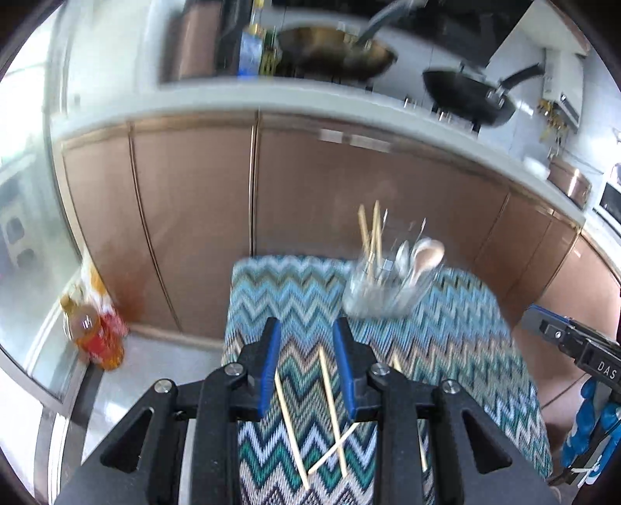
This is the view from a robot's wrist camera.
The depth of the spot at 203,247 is 48.4 centimeters.
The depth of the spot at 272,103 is 30.7 centimeters.
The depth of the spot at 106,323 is 58.1 centimeters.
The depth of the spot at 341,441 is 23.2 centimeters.
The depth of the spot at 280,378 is 29.4 centimeters.
